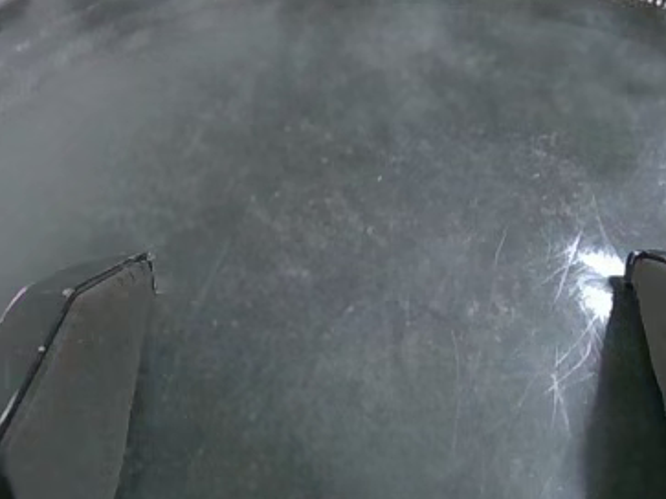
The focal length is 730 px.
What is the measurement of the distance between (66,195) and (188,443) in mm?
48

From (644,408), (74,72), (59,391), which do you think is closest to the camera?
(59,391)

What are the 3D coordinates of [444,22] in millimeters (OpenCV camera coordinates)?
(21, -42, 131)

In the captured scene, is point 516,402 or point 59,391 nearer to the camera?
point 59,391

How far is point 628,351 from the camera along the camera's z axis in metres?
0.10

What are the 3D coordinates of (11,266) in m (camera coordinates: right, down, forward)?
(-0.051, 0.003, 0.115)

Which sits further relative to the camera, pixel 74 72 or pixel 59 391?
pixel 74 72

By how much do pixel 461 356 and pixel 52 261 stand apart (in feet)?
0.21

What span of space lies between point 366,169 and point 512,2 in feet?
0.15

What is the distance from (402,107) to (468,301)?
37mm

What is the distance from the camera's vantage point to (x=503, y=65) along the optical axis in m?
0.12

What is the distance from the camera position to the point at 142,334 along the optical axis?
0.336ft

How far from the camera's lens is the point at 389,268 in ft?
0.35

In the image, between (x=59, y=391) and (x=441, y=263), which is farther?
(x=441, y=263)

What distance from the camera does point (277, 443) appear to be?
98 mm

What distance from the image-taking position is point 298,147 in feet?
0.39

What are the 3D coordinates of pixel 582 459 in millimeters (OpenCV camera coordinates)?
(32, 27, 94)

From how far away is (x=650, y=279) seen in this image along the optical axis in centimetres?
9.8

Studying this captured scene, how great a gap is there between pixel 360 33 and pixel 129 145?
46mm

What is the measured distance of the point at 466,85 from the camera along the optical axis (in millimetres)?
123

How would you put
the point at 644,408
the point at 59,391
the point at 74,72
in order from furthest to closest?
the point at 74,72, the point at 644,408, the point at 59,391

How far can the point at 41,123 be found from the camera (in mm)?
128
